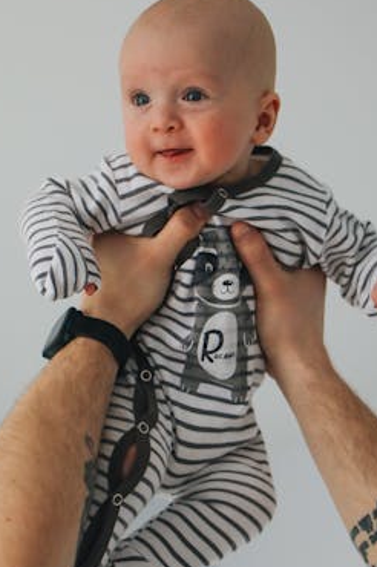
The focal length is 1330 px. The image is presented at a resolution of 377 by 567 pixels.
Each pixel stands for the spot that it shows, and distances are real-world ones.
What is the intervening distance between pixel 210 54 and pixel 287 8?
1088mm

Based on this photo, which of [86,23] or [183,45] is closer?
[183,45]

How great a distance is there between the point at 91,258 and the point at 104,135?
1410 mm

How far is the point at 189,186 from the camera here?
3.58 ft

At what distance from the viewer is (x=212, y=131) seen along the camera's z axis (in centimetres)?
106

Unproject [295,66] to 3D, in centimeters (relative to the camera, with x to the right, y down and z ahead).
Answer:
(18, -36, 225)

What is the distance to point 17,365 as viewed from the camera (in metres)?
3.26

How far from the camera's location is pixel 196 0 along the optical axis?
43.1 inches

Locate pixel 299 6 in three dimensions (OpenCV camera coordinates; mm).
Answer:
(175, -436, 2118)

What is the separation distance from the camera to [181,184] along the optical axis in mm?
1086

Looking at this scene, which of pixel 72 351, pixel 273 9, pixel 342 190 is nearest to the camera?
pixel 72 351

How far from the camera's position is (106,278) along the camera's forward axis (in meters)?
1.09

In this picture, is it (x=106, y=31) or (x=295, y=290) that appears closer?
(x=295, y=290)

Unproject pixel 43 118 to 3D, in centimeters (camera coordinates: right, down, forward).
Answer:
(-26, -29, 238)

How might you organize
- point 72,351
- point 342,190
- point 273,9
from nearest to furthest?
point 72,351 < point 273,9 < point 342,190

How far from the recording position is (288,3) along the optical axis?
6.94 feet

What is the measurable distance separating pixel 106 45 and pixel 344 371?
137 cm

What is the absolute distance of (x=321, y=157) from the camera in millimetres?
2508

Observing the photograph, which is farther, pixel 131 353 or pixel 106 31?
pixel 106 31

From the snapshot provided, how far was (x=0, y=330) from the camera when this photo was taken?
3.10 m

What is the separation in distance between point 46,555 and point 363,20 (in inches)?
59.0

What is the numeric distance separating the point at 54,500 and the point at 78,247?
25cm

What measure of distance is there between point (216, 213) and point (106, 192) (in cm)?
10
